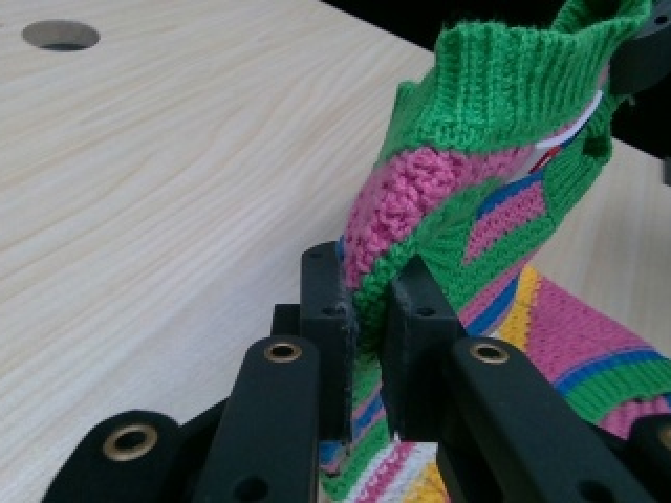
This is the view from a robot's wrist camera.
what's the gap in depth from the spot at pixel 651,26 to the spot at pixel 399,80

0.266 m

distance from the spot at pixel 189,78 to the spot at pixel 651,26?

0.278 m

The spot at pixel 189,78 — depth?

0.317 m

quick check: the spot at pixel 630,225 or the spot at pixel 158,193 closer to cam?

The spot at pixel 158,193

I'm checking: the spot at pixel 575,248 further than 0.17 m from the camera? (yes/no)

Yes

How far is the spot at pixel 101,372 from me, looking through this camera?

0.167 m

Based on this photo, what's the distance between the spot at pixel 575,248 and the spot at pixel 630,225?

0.063 m

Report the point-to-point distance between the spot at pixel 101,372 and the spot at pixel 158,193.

0.102 m

